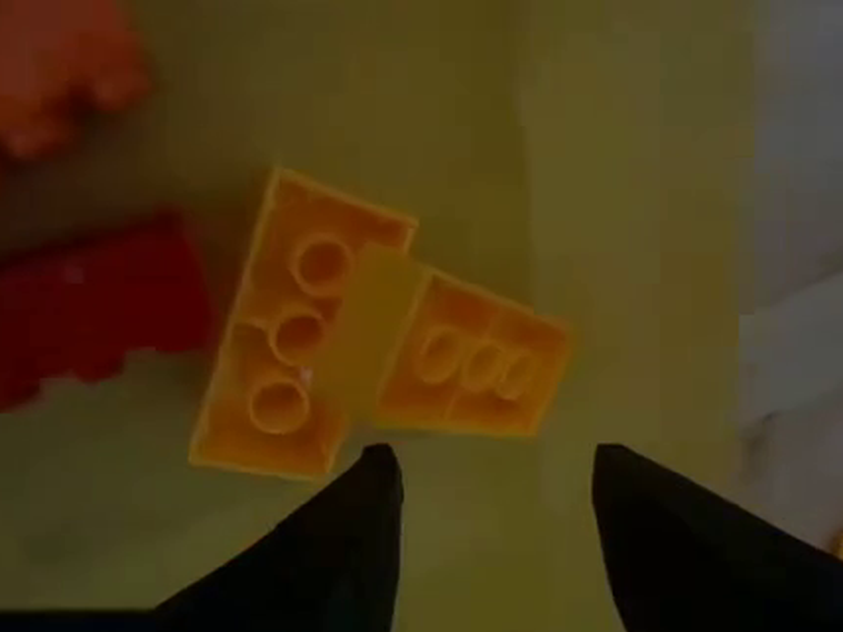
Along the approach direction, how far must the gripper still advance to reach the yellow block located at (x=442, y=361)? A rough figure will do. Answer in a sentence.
Along the tool axis, the yellow block located at (x=442, y=361) sits beyond the tool tip by 3 cm.
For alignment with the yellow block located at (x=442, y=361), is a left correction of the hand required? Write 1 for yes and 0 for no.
1
